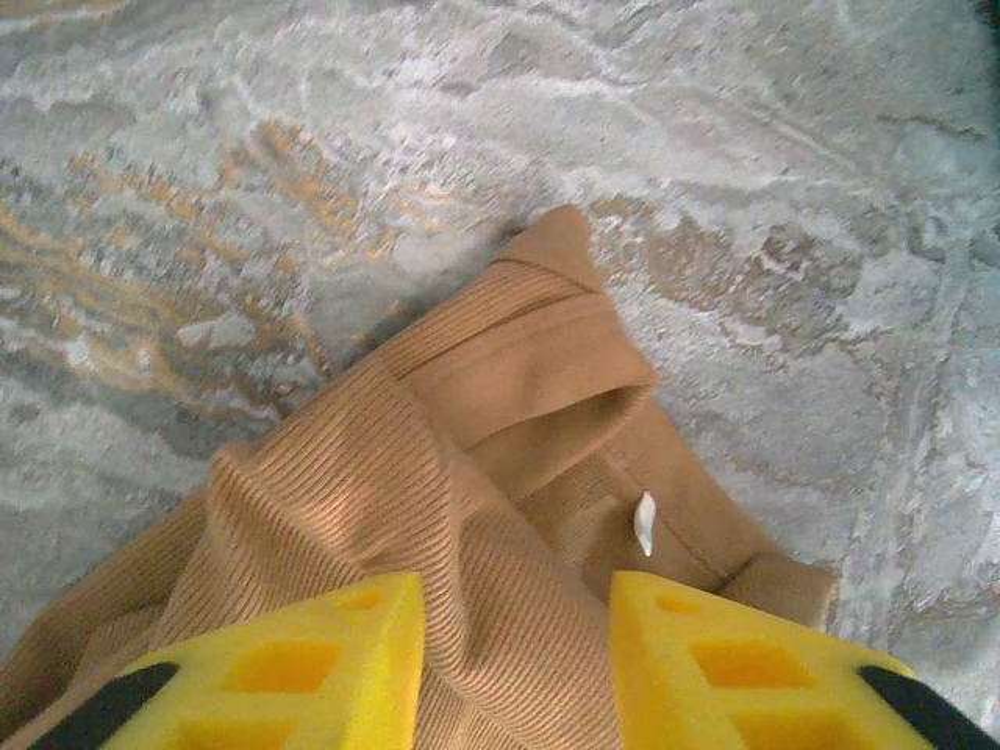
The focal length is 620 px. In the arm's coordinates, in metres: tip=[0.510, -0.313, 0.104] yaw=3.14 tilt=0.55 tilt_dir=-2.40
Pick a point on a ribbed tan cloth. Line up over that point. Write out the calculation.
Ribbed tan cloth: at (471, 471)
Going straight down, the gripper lands at: (454, 543)
Error right in the image ≈ 0.009 m
Error up in the image ≈ 0.010 m
Image right, in the arm's axes = (cos(yaw), sin(yaw)) = (cos(3.14), sin(3.14)) = (-1.000, 0.002)
Image up, in the arm's axes = (-sin(yaw), cos(yaw)) = (-0.002, -1.000)
Move = error right × image right + error up × image up = 0.009 × (-1.000, 0.002) + 0.010 × (-0.002, -1.000) = (-0.009, -0.010) m
New position = tip + move = (0.510, -0.313) + (-0.009, -0.010) = (0.501, -0.323) m
Distance to move = √((-0.009)² + (-0.010)²) = 0.013 m
Lined up to begin with (within 0.02 m)? 0.013 < 0.02, so yes
